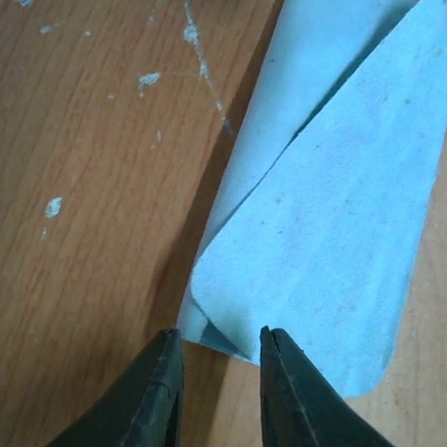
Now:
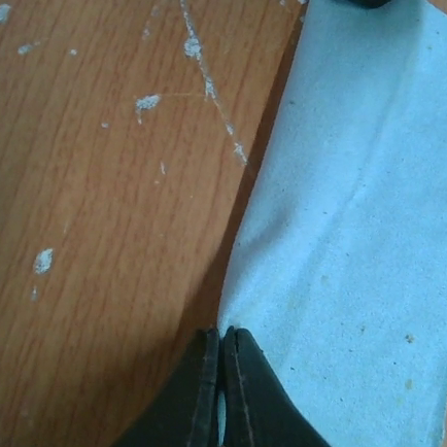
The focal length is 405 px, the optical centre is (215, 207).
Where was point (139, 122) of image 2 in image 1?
[141, 95]
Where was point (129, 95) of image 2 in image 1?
[133, 72]
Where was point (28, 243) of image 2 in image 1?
[41, 192]
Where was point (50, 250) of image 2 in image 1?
[60, 199]
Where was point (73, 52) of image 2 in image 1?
[87, 33]
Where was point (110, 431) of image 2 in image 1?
[102, 351]
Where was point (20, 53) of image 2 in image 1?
[42, 32]
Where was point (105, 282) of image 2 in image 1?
[104, 228]
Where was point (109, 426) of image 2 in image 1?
[101, 348]
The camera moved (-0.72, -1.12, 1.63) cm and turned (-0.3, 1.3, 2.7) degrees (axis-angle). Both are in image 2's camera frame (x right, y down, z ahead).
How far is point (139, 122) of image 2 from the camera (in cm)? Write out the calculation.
In image 1: (141, 95)
Lens distortion: small
With the camera's turn undone = (141, 95) rotated by (0.3, -1.3, -2.7) degrees = (126, 96)
Parallax in y = 96 - 122 = -26 px
Pixels from centre = 96 - 207 = -111 px
Depth = (focal length * move down - pixels from centre * move ahead) / parallax = (405 * (-1.12) - (-111) * 1.63) / (-26) = (-453.6 - (-180.93)) / (-26) = -272.67 / (-26) = 10.5 cm
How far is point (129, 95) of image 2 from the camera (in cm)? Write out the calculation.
In image 1: (133, 72)
Lens distortion: small
With the camera's turn undone = (133, 72) rotated by (0.3, -1.3, -2.7) degrees = (117, 73)
Parallax in y = 73 - 95 = -22 px
Pixels from centre = 73 - 207 = -134 px
Depth = (focal length * move down - pixels from centre * move ahead) / parallax = (405 * (-1.12) - (-134) * 1.63) / (-22) = (-453.6 - (-218.42)) / (-22) = -235.18 / (-22) = 10.7 cm
